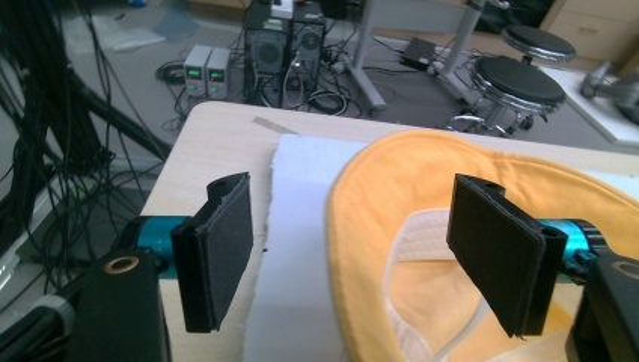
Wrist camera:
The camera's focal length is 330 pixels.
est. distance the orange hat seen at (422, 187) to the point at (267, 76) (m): 1.32
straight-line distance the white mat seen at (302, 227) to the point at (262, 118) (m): 0.17
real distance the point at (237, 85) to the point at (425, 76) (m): 1.19
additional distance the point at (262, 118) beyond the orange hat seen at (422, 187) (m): 0.19
